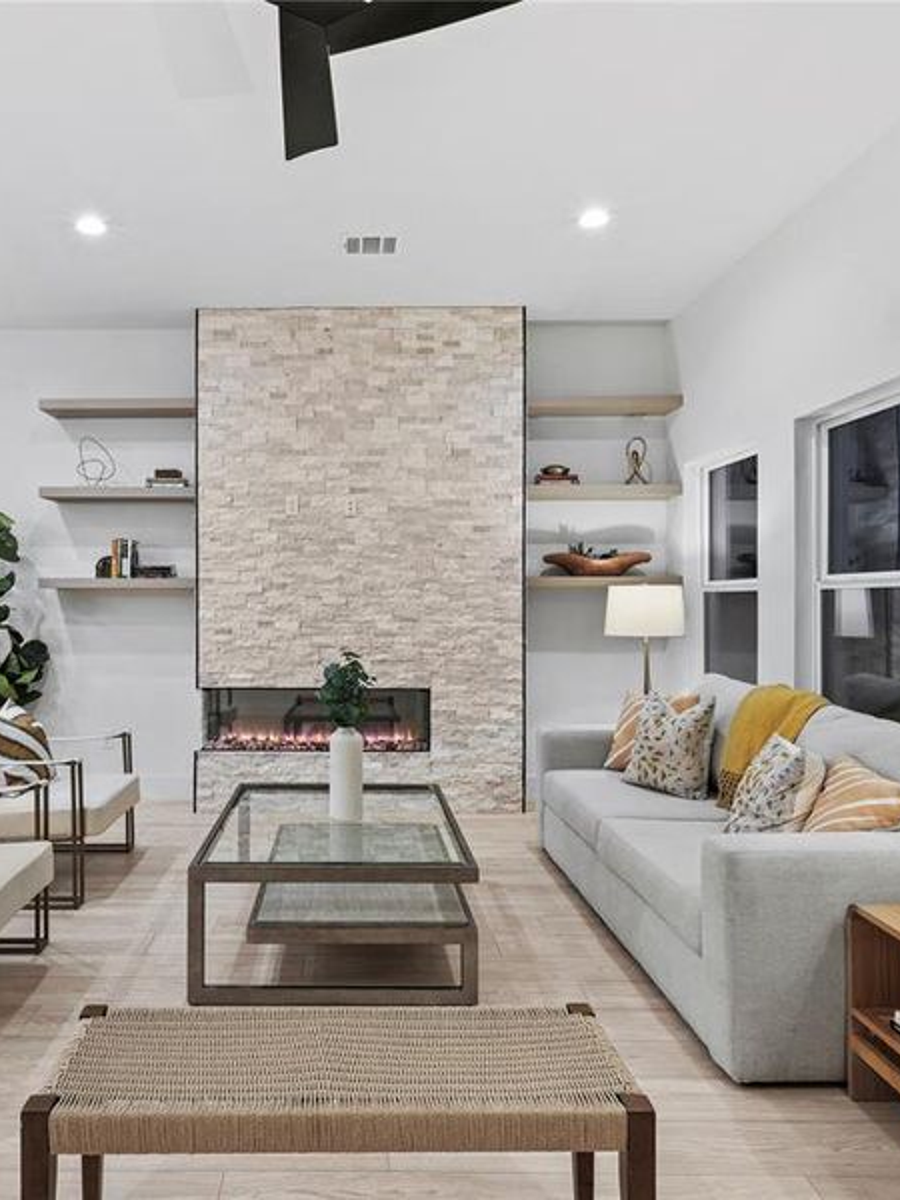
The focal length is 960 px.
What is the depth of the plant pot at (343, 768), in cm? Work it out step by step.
Edges: (346, 727), (345, 821)
Physical span ≈ 34.7 cm
Span in the image = √((346 - 345)² + (821 - 727)²) = 94 px
Distance = focal length × physical span / span in the image = 960 × 34.7 / 94 = 354.4 cm
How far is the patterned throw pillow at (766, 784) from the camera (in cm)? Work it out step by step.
Edges: (780, 736), (756, 832)
Physical span ≈ 30.8 cm
Span in the image = √((780 - 756)² + (832 - 736)²) = 99 px
Distance = focal length × physical span / span in the image = 960 × 30.8 / 99 = 298.7 cm
